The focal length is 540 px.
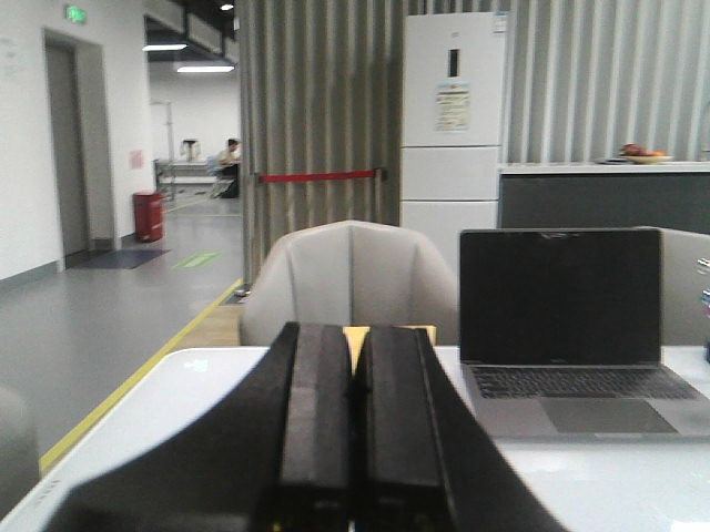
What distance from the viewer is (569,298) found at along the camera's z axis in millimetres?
821

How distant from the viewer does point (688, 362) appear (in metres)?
0.847

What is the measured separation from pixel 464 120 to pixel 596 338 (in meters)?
2.600

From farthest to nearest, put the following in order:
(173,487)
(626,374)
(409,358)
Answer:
(626,374)
(409,358)
(173,487)

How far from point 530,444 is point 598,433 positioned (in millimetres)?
80

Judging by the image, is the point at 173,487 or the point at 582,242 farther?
the point at 582,242

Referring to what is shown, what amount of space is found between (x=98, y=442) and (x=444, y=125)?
2910mm

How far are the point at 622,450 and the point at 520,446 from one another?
4.34 inches

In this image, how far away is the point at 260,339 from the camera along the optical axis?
1.082m

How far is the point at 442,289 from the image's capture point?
44.36 inches

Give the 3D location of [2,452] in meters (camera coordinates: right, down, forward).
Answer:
(-0.440, 0.264, 0.682)

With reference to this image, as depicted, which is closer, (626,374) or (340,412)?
(340,412)

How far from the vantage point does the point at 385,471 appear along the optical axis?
0.243 feet

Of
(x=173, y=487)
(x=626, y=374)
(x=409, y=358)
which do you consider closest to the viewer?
(x=173, y=487)

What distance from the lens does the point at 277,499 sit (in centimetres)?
7.1

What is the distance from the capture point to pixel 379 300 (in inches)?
46.89

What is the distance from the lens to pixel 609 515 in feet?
1.655

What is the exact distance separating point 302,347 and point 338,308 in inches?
43.23

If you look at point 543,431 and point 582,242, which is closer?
point 543,431

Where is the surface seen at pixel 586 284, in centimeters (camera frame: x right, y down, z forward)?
(34.5, 6.4, 81.9)

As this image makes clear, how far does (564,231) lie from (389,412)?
80.0cm

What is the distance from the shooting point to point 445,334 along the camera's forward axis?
110.1 cm

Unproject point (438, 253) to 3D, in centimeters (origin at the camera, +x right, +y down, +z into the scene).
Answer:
(18.3, 2.6, 120.2)
